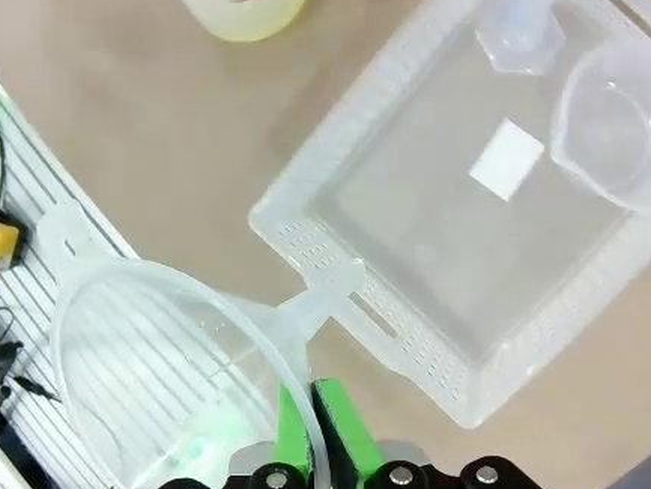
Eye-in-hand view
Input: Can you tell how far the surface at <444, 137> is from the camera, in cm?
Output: It's 39.9 centimetres away.
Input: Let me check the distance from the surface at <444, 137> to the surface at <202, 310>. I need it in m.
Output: Around 0.288 metres.
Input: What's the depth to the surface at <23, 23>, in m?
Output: Somewhere near 0.505 metres.
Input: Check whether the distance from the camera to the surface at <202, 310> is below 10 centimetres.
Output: No.
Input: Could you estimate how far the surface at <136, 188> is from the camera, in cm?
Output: 48.5 centimetres from the camera.
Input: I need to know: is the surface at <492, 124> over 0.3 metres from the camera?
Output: Yes.
